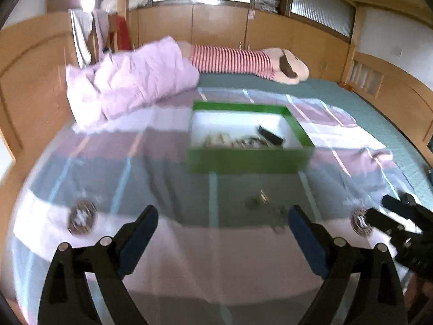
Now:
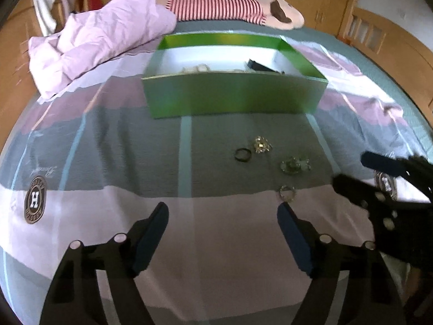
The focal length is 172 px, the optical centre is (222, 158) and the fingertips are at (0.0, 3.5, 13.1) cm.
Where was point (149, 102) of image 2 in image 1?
[186, 161]
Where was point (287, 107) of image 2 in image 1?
[284, 169]
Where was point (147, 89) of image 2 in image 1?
[189, 155]
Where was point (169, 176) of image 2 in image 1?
[203, 213]
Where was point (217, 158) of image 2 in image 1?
[235, 204]
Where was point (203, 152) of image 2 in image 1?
[225, 200]
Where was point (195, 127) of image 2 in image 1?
[219, 182]
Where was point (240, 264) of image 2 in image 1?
[248, 271]
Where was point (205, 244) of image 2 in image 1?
[226, 257]
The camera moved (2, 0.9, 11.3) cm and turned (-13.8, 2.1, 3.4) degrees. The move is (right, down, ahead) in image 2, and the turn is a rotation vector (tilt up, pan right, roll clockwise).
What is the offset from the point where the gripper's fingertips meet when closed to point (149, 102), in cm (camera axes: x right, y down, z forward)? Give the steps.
In image 1: (186, 161)
Lens distortion: too large to triangulate
Estimated depth: about 20.9 cm
Right of the camera: about -10.0 cm
Down from the camera: about -7.6 cm
Offset = (right, down, depth) - fingertips = (-10.0, -7.6, 20.9) - (0.0, 3.5, 13.1) = (-10.0, -11.1, 7.8) cm
Between the fingers? no
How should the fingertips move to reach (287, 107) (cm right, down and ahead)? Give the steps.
In image 1: (284, 169)
Lens distortion: too large to triangulate
Estimated depth: about 25.2 cm
Right of the camera: about 10.4 cm
Down from the camera: about -8.2 cm
Offset = (right, down, depth) - fingertips = (10.4, -8.2, 25.2) - (0.0, 3.5, 13.1) = (10.4, -11.7, 12.1) cm
Between the fingers? no
